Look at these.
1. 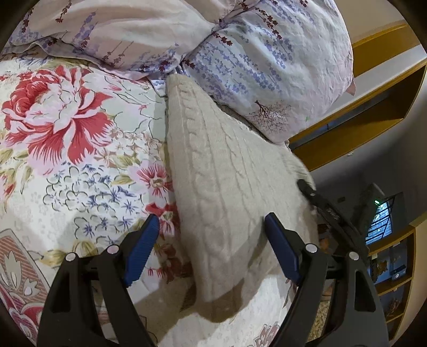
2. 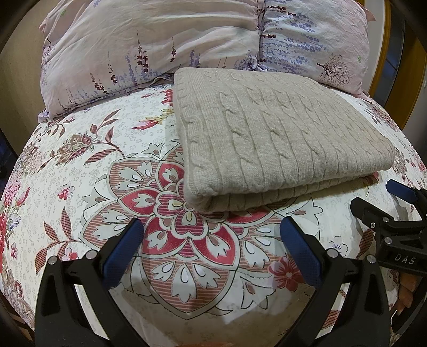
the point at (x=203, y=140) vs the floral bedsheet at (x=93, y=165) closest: point at (x=203, y=140)
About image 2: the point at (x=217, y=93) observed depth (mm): 117
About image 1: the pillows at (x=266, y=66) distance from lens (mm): 226
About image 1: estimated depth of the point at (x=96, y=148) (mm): 104
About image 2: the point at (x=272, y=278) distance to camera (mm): 88
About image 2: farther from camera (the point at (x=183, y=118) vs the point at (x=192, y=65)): point at (x=192, y=65)
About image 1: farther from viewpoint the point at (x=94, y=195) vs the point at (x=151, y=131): point at (x=151, y=131)
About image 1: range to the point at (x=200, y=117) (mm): 147
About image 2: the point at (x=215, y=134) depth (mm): 99
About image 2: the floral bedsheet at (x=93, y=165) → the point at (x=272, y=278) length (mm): 203
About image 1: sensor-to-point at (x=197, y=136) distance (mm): 133
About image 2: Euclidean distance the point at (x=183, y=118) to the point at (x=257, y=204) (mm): 83
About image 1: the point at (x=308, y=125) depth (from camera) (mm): 402
